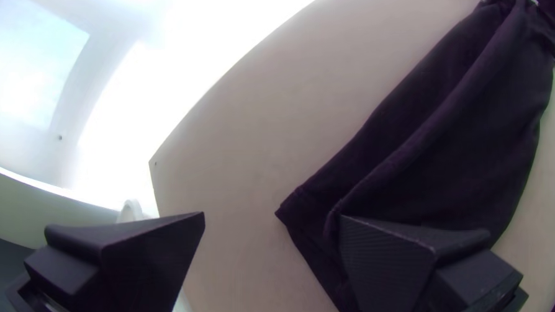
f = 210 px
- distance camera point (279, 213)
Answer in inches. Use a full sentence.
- From the lens, point (279, 213) is about 8.2 inches away.
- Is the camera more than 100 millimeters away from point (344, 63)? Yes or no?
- yes
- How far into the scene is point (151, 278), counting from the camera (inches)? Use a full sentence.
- From where the picture was taken, point (151, 278) is about 2.2 inches away.
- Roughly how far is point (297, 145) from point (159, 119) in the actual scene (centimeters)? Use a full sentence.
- The distance separating point (297, 145) and point (159, 119) is roughly 37.6 centimeters.
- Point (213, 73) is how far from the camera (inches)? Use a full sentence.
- In camera coordinates, point (213, 73) has a depth of 15.5 inches.
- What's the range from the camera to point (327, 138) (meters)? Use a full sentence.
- Seen from the camera, point (327, 138) lies at a depth of 0.212 meters.
